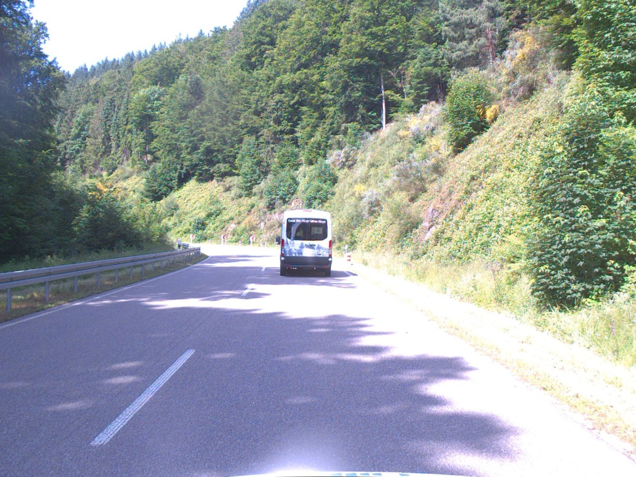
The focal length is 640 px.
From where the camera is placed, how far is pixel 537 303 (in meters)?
12.9

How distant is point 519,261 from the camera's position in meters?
15.3

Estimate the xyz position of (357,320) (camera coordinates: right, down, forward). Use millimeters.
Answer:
(720, 1433, 11773)

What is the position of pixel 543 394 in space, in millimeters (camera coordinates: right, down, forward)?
(2235, 1471, 6331)

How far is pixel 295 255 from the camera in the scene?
936 inches

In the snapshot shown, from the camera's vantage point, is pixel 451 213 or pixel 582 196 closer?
pixel 582 196

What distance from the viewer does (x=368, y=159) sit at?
239ft

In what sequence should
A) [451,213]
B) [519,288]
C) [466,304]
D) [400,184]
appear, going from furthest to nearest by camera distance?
[400,184] → [451,213] → [466,304] → [519,288]

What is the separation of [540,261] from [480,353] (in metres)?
4.43

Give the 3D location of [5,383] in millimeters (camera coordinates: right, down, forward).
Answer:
(-3254, 1443, 6727)

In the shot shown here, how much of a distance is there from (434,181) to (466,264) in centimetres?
1686

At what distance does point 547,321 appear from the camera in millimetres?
11863

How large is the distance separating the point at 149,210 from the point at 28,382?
190ft

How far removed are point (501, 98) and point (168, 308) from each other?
3438 centimetres

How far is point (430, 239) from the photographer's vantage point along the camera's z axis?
98.6 feet

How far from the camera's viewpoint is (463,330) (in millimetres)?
10728

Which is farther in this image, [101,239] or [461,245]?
[101,239]

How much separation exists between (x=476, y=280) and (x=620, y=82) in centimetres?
740

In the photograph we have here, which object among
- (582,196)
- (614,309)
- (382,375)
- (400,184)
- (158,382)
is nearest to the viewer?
(158,382)

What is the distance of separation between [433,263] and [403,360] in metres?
17.9

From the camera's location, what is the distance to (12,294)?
1624 cm

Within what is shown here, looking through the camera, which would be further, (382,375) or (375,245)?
(375,245)

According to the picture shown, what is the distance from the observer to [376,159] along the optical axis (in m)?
72.2
